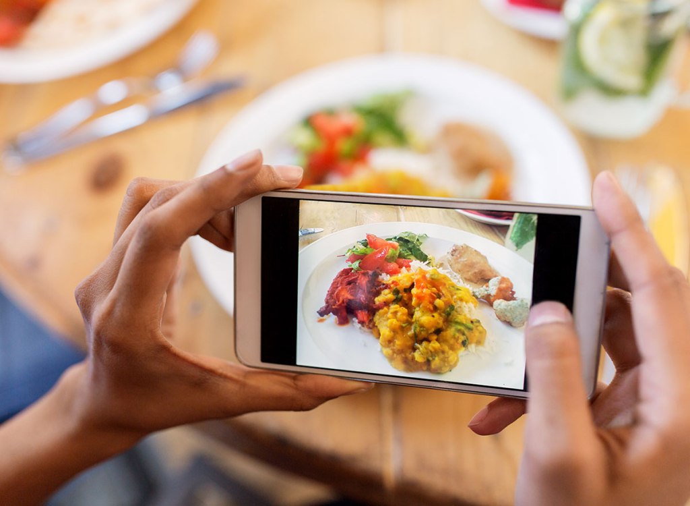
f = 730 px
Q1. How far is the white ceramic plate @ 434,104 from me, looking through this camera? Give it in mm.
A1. Maybe 462 millimeters.

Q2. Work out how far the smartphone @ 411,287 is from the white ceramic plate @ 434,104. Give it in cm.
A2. I get 19.5 centimeters.

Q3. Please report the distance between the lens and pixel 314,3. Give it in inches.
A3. That's 20.0 inches.

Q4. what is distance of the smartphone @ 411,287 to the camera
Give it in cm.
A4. Roughly 30.3 centimeters.

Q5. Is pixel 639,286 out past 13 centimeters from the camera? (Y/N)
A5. Y

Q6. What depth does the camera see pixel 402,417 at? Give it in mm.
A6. 364 millimeters, roughly.

